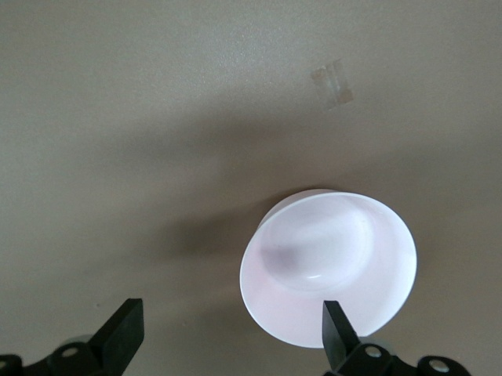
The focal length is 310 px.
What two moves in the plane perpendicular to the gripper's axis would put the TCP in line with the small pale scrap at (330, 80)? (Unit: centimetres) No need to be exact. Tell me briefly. Go 6 centimetres right and 14 centimetres up.
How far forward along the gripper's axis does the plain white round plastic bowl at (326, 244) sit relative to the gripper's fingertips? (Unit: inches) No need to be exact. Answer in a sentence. The approach depth from the fingertips to the plain white round plastic bowl at (326, 244) is about 3 inches.
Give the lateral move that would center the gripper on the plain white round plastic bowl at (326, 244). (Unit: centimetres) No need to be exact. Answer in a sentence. The lateral move that lines the hand up with the plain white round plastic bowl at (326, 244) is 7 centimetres right.
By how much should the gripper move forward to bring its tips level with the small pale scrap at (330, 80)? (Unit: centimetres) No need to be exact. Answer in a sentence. The remaining forward travel before the fingers are even with the small pale scrap at (330, 80) is 6 centimetres.
